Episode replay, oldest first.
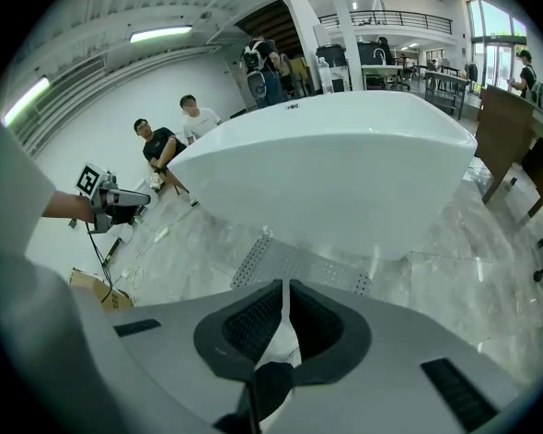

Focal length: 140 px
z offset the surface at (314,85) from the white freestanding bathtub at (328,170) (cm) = 187.3
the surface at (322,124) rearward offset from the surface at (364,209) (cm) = 37.5
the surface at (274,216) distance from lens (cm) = 67.7
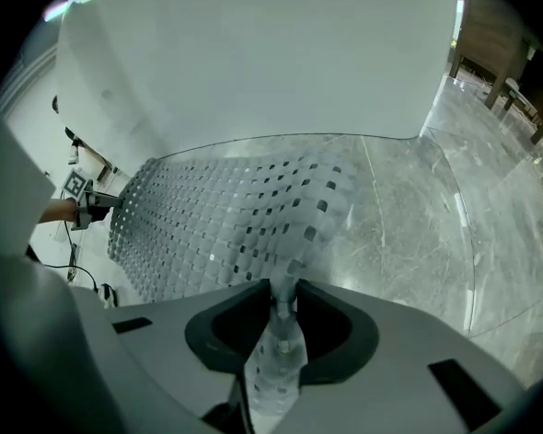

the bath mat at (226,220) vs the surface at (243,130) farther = surface at (243,130)
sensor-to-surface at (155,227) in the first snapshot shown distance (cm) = 160.0
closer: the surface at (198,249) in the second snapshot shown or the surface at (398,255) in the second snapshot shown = surface at (398,255) in the second snapshot shown
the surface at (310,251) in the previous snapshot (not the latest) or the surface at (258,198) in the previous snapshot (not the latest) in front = surface at (258,198) in the previous snapshot (not the latest)
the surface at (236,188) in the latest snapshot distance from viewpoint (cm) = 23.9
